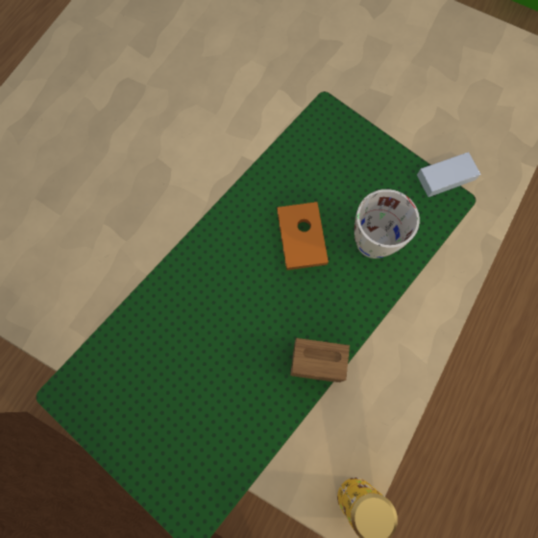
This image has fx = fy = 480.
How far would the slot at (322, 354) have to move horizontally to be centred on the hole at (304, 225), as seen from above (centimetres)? roughly 21.1 cm
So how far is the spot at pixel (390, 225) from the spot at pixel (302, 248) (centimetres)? roughly 14.5 cm
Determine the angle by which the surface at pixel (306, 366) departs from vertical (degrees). roughly 90°
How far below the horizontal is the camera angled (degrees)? roughly 74°
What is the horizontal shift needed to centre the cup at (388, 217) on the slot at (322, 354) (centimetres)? roughly 21.1 cm
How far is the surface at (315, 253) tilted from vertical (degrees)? roughly 90°
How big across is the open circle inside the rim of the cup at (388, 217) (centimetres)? roughly 8.1 cm
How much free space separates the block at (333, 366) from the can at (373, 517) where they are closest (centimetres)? roughly 13.1 cm
